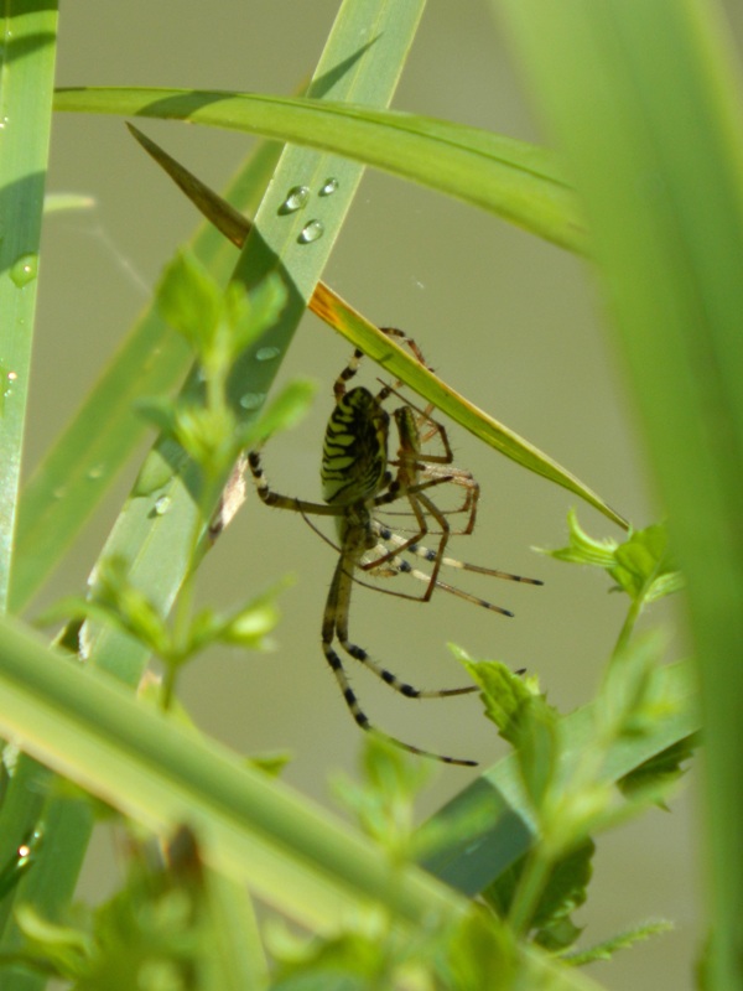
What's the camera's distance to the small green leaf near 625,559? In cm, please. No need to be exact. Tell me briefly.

19 cm from the camera.

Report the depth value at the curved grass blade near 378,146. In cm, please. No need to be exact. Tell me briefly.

20 cm or so.

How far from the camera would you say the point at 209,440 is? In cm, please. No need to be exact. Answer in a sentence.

It's 15 cm away.

